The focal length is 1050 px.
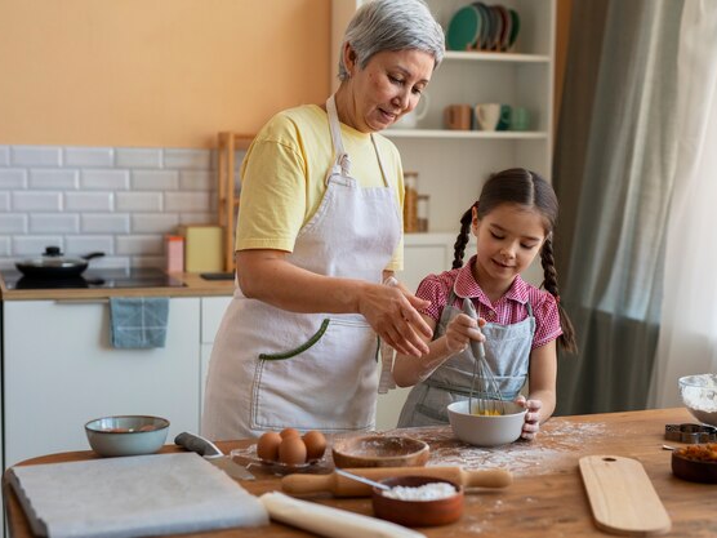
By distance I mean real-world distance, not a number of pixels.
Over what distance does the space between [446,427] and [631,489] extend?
0.51 m

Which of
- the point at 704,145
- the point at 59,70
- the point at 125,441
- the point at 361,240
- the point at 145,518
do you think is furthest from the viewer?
the point at 59,70

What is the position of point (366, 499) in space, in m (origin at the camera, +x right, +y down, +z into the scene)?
(0.01, 0.38, 1.73)

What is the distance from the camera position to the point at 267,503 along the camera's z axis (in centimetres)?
165

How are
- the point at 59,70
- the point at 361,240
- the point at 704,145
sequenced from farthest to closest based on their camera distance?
the point at 59,70
the point at 704,145
the point at 361,240

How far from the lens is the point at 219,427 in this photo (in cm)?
250

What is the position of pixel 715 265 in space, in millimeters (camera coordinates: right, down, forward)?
(1220, -13, 3578)

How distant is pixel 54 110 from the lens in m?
4.38

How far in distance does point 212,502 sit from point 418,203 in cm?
316

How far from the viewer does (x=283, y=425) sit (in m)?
2.43

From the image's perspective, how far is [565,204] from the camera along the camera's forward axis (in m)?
4.59

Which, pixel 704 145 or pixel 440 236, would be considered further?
pixel 440 236

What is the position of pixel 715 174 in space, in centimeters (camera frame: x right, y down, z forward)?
(122, -32, 359)

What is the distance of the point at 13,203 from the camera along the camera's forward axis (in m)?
4.36

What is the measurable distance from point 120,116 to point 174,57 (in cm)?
34

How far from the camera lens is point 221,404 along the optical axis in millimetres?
2497

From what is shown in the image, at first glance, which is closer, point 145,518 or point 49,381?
point 145,518

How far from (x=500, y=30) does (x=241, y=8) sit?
44.9 inches

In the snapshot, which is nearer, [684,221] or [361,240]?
[361,240]

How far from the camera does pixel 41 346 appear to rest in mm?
3774

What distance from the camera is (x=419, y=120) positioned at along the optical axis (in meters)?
4.72

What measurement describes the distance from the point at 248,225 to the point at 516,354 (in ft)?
2.38

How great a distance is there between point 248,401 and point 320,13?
8.68 feet
